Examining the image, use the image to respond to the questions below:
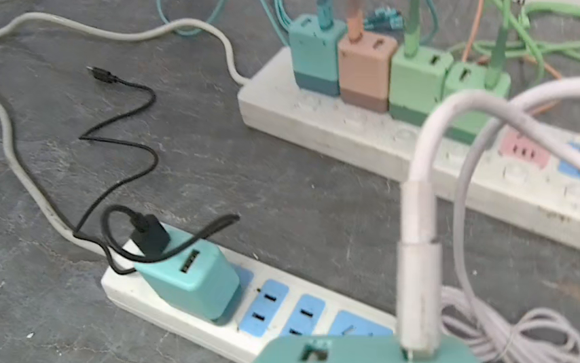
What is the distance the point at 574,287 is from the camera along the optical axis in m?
0.266

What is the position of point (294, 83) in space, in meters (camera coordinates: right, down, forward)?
(0.007, -0.073, 0.398)

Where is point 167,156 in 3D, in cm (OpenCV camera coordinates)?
(-9.7, -1.6, 40.4)

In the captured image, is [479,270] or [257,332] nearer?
[257,332]

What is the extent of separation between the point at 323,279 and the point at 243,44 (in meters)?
0.288

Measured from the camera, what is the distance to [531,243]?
294mm

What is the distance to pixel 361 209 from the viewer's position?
0.336 metres

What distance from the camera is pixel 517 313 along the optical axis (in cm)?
26.0

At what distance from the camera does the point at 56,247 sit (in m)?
0.351

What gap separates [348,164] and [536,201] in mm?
146

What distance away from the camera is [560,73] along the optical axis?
418 millimetres

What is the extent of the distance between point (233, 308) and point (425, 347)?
20.3 cm

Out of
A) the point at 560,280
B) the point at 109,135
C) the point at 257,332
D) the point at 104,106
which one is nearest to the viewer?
the point at 257,332

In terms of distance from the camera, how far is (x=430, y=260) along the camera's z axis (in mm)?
75

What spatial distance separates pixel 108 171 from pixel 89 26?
230 millimetres

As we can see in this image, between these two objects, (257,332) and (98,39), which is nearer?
(257,332)

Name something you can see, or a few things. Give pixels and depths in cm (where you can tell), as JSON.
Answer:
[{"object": "longer white power strip", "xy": [520, 194], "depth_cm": 28.7}, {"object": "pale lilac cable", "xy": [521, 354]}]

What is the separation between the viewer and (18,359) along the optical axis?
29.3 centimetres
